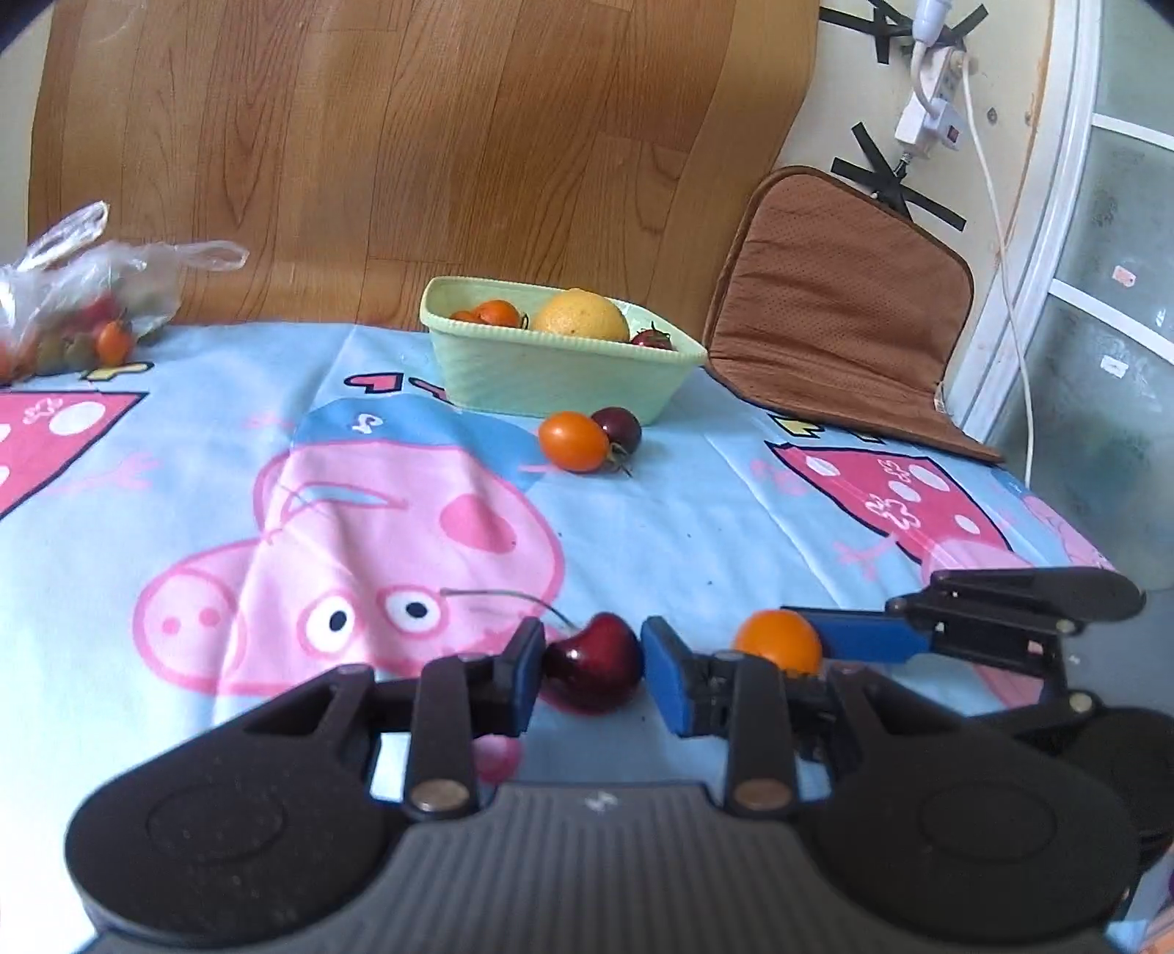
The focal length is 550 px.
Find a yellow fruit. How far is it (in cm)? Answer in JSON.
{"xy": [577, 312], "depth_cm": 33.3}
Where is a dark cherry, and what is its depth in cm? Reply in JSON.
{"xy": [593, 671], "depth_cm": 14.3}
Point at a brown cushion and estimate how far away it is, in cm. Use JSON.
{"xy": [837, 312], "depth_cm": 53.7}
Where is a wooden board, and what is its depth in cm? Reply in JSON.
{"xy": [376, 147], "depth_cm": 35.4}
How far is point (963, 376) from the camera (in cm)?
64.4
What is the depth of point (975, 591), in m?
0.160
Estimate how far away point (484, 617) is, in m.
0.175
